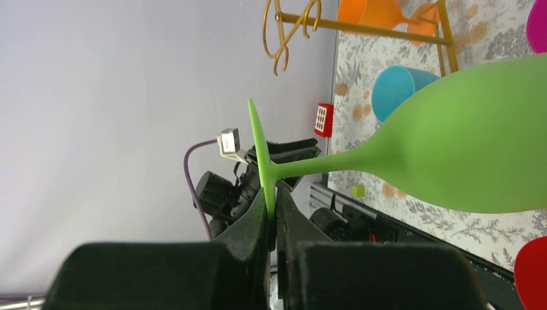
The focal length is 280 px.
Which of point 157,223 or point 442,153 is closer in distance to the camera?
point 442,153

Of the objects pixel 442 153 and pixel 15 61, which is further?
pixel 15 61

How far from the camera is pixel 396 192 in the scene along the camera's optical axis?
59.6 cm

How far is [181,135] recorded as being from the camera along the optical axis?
801mm

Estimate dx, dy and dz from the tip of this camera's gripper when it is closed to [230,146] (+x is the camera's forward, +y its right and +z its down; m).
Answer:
(0.352, -0.081, -0.038)

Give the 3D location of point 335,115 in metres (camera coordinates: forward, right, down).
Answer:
(0.829, 0.177, -0.127)

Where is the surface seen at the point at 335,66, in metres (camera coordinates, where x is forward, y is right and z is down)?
(0.862, 0.182, -0.283)

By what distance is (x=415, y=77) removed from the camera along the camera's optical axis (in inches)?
13.83

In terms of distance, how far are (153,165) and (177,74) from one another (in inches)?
10.41

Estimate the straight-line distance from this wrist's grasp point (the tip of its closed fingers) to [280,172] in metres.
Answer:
0.019

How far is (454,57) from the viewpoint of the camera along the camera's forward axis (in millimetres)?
469

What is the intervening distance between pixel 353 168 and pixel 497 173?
2.34 inches

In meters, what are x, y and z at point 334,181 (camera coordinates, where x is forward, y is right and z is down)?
(0.831, 0.173, 0.070)

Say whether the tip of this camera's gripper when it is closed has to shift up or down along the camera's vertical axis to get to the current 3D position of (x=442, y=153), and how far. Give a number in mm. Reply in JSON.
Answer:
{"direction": "up", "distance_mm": 20}

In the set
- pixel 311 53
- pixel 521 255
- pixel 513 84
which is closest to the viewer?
pixel 513 84

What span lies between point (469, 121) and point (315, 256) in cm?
11.7

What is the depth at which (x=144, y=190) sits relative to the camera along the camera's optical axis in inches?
31.21

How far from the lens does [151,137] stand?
0.776 metres

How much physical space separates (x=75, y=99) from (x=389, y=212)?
2.670ft

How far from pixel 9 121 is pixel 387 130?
882mm

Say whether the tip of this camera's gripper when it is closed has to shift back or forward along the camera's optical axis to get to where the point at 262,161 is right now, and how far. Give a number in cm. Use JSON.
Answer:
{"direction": "back", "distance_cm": 2.2}

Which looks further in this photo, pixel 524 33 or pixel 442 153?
pixel 524 33

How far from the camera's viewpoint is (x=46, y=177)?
712 millimetres

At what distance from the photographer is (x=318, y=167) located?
0.455 ft

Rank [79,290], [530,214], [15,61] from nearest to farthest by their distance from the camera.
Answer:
[79,290] < [530,214] < [15,61]

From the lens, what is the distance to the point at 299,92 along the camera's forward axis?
899 millimetres

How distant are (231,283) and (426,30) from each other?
622 millimetres
